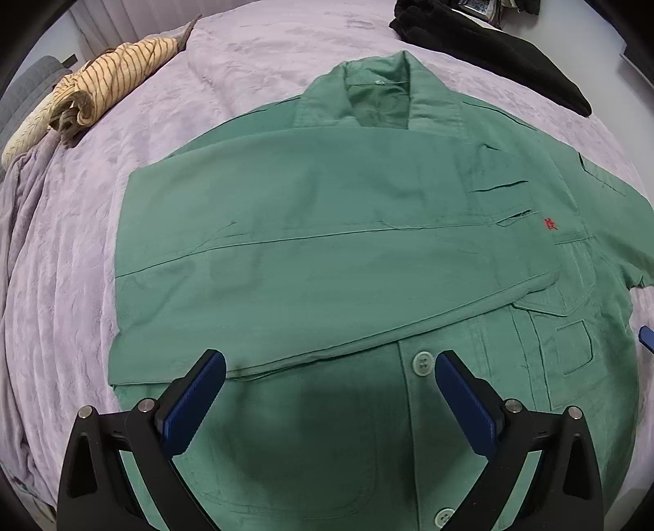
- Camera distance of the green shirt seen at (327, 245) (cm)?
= 15.5
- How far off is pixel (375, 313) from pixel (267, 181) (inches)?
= 4.7
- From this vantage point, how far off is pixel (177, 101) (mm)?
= 247
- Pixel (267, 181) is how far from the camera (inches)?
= 6.7
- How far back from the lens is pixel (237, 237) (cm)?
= 16.1
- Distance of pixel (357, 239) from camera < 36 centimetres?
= Yes.
